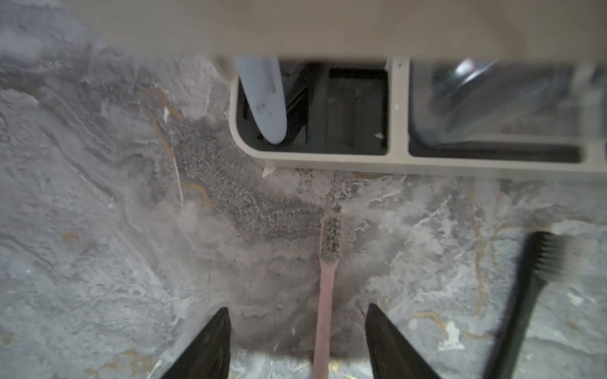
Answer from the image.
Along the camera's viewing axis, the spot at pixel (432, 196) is 102mm out.
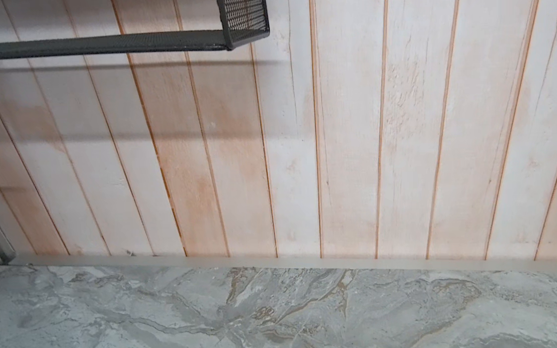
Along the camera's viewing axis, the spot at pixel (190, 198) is 461mm out.
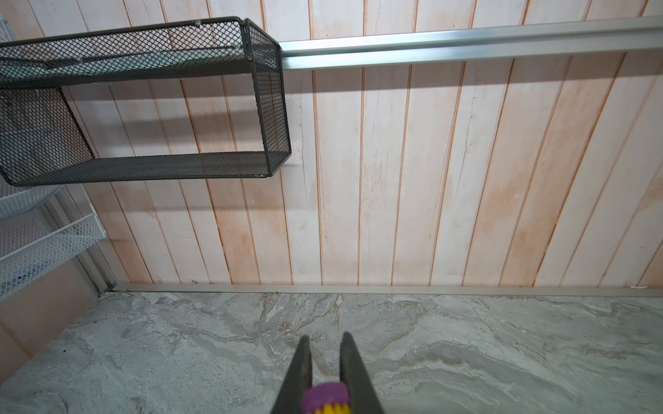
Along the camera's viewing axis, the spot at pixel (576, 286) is 424mm out.
